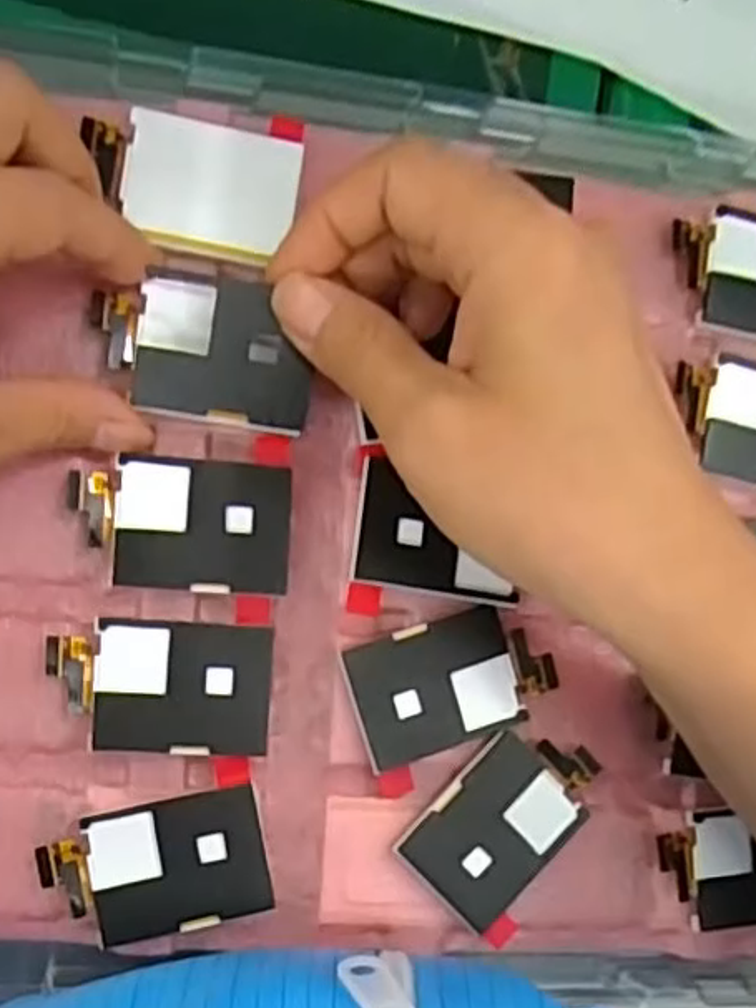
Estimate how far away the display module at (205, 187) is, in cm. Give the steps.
Edges: (80, 131), (300, 180)
Real size ≈ 6.0 cm
Size in the image = √((300 - 80)² + (180 - 131)²) = 225 px
Focal length ≈ 960 px
Distance from the camera = focal length · real size / size in the image = 960 · 6.0 / 225 = 25.6 cm
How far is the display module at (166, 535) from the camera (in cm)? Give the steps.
Edges: (69, 501), (291, 514)
Real size ≈ 5.9 cm
Size in the image = √((291 - 69)² + (514 - 501)²) = 222 px
Distance from the camera = focal length · real size / size in the image = 960 · 5.9 / 222 = 25.5 cm
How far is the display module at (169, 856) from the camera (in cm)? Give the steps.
Edges: (42, 888), (264, 839)
Real size ≈ 5.9 cm
Size in the image = √((264 - 42)² + (888 - 839)²) = 227 px
Distance from the camera = focal length · real size / size in the image = 960 · 5.9 / 227 = 25.0 cm
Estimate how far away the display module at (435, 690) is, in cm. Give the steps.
Edges: (361, 730), (553, 664)
Real size ≈ 5.6 cm
Size in the image = √((553 - 361)² + (730 - 664)²) = 203 px
Distance from the camera = focal length · real size / size in the image = 960 · 5.6 / 203 = 26.5 cm
